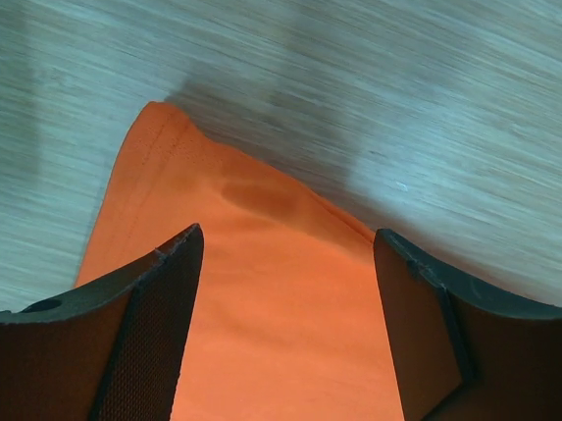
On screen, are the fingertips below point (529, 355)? no
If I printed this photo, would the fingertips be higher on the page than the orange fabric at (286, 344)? yes
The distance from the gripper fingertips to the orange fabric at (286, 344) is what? 10.2 cm
